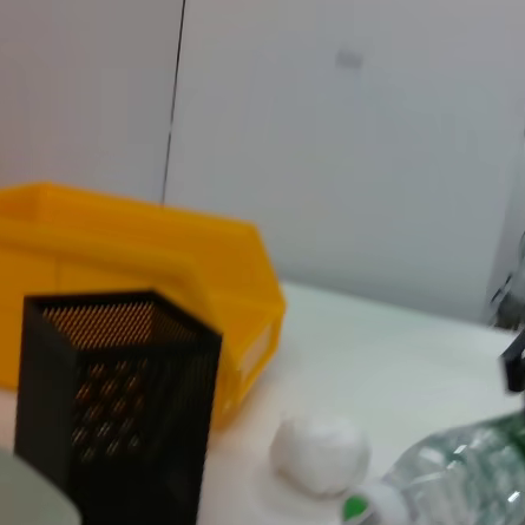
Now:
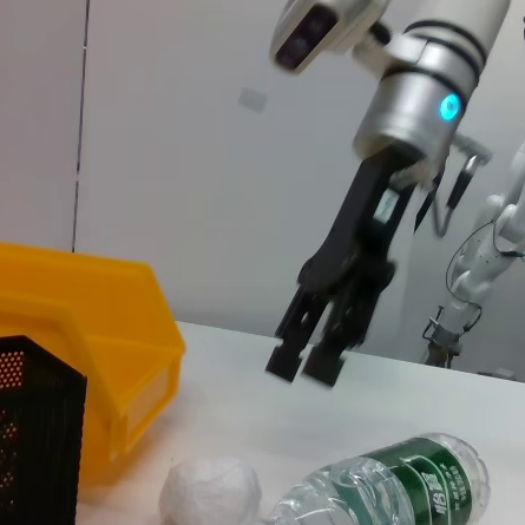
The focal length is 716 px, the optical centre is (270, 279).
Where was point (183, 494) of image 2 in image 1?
[297, 448]
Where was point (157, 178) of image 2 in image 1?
[249, 135]
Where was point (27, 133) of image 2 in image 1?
[129, 86]
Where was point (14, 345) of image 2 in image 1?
[146, 298]
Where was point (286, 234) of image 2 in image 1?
[375, 196]
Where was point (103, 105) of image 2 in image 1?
[199, 59]
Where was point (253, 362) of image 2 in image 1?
[341, 323]
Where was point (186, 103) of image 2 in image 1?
[283, 59]
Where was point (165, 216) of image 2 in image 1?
[255, 173]
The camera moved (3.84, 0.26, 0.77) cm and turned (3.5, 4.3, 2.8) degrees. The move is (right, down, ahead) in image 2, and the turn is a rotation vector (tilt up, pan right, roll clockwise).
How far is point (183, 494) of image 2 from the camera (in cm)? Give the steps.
Match in image 1: (297, 448)
Lens distortion: small
Without the rotation = (297, 448) rotated by (-3.5, -4.3, -2.8) degrees = (253, 495)
Shift in x = 253 - 183 = 70 px
Pixels from centre = 253 - 270 = -17 px
Depth = (focal length · move right - pixels from centre · move ahead) / shift = (716 · 3.84 - (-17) · 0.77) / 70 = (2749.44 - (-13.09)) / 70 = 2762.53 / 70 = 39.5 cm
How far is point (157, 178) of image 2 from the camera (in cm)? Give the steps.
Match in image 1: (249, 135)
Lens distortion: small
Without the rotation = (249, 135) rotated by (-3.5, -4.3, -2.8) degrees = (190, 182)
Shift in x = 190 - 157 = 33 px
Pixels from centre = 190 - 270 = -80 px
Depth = (focal length · move right - pixels from centre · move ahead) / shift = (716 · 3.84 - (-80) · 0.77) / 33 = (2749.44 - (-61.6)) / 33 = 2811.04 / 33 = 85.2 cm
